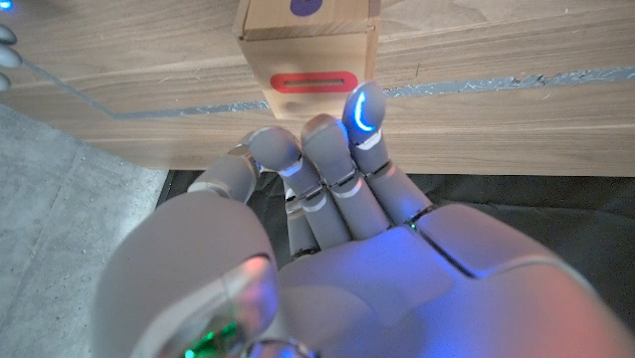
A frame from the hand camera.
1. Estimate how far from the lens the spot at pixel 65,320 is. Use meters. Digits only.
0.508
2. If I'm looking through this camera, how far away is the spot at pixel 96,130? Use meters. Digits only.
0.468
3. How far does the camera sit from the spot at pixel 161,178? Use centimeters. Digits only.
69.1
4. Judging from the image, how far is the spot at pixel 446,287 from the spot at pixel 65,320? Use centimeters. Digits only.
82.5
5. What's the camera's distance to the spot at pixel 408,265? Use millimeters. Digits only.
69
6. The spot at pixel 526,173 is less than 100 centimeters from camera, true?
Yes
